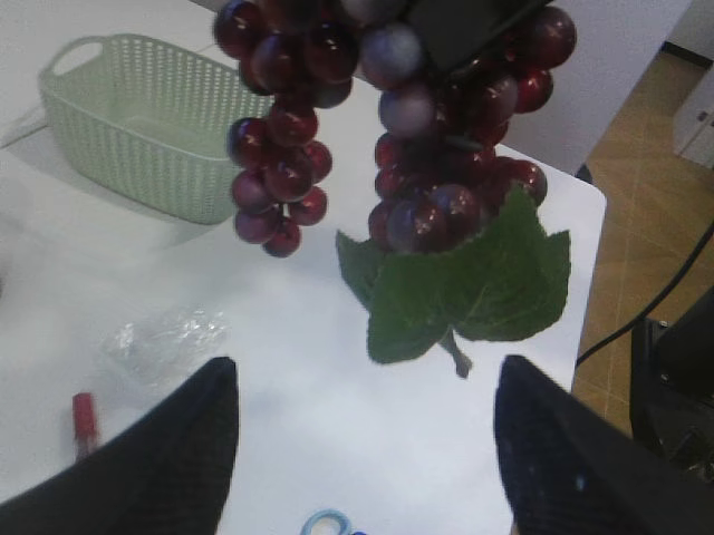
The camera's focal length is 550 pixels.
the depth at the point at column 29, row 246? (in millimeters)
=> Roughly 472 mm.
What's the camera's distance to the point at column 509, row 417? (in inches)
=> The depth is 4.3 in.
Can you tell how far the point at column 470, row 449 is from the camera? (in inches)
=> That's 17.2 in.
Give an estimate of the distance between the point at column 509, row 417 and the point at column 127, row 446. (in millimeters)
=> Estimated: 70 mm.
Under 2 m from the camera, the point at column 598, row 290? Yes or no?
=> Yes.
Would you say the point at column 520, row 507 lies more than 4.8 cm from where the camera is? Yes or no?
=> Yes.
